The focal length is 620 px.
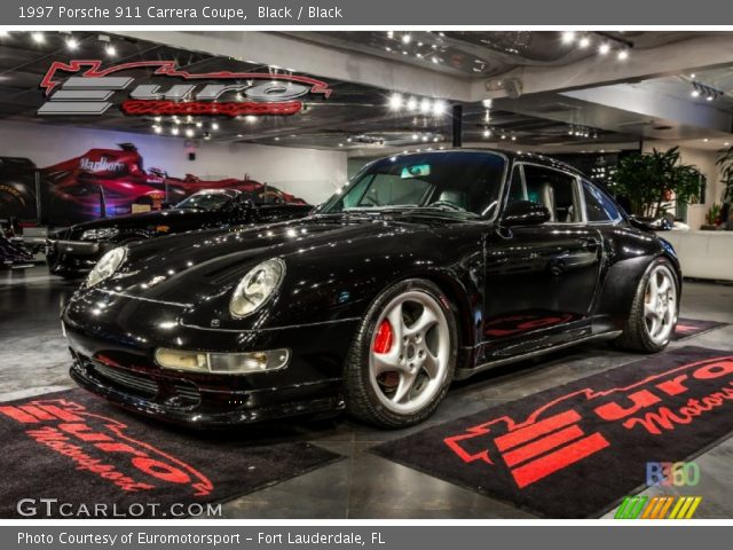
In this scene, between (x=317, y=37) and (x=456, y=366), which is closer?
(x=456, y=366)

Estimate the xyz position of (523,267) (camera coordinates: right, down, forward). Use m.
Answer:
(0.79, -0.04, 3.14)

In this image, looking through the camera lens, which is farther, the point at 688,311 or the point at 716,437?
the point at 688,311

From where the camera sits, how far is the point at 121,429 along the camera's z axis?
2645 millimetres

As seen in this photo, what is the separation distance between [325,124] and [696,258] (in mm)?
9262

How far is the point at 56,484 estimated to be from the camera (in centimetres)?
212

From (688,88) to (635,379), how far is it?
1301 cm

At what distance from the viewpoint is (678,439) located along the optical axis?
2623mm

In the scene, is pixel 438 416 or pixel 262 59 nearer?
pixel 438 416

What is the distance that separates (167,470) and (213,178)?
56.4 ft

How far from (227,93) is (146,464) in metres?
9.12

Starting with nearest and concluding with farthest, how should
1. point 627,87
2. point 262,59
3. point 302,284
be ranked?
point 302,284, point 262,59, point 627,87

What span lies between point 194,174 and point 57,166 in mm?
3756

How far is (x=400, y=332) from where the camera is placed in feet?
8.66

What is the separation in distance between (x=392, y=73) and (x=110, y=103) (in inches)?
197

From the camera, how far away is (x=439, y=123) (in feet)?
51.2

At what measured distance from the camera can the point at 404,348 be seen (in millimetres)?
2674

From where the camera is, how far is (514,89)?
36.2 ft

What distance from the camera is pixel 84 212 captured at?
1571cm

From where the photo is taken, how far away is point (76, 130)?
16.1 meters

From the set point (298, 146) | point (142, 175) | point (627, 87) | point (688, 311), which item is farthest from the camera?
point (298, 146)

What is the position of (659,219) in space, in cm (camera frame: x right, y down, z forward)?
(218, -41, 464)

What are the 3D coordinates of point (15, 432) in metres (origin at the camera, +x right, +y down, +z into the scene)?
(-1.48, 0.66, 2.63)
